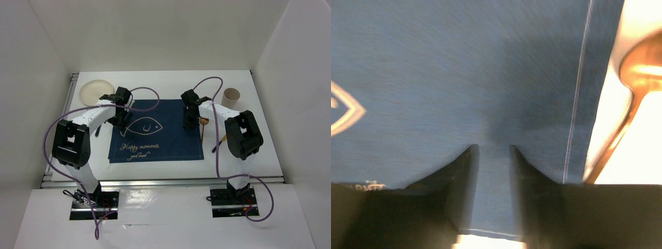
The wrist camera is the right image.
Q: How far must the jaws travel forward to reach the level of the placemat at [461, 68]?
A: 4.2 cm
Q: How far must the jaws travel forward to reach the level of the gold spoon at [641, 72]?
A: 2.2 cm
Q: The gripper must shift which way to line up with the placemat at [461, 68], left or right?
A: Left
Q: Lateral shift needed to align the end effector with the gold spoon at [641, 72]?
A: Right 9.2 cm
